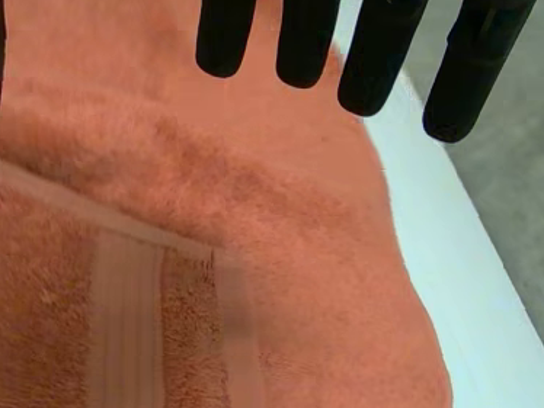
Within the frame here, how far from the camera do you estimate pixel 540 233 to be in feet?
1.85

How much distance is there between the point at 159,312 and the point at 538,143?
0.48 metres

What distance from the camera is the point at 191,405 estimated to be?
206 mm

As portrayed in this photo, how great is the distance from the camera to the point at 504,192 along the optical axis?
595 mm

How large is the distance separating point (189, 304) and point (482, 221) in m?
0.44

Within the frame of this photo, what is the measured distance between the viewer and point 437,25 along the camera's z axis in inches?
26.82

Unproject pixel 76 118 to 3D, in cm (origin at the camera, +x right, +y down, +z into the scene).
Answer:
(-8.6, -3.8, 24.8)

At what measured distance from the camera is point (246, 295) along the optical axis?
0.26m

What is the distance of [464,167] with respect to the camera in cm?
62.8

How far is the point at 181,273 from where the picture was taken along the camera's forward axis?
239mm

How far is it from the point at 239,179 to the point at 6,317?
0.15m

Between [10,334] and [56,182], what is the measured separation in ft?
0.23

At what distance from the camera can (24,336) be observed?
0.18m

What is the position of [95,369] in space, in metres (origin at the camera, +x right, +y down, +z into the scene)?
(-0.060, 0.056, 0.188)

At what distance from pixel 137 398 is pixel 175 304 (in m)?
0.04

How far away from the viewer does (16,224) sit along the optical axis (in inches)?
7.82

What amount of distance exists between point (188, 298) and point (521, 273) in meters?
0.43

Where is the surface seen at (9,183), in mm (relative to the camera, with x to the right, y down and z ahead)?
(-98, -8, 207)
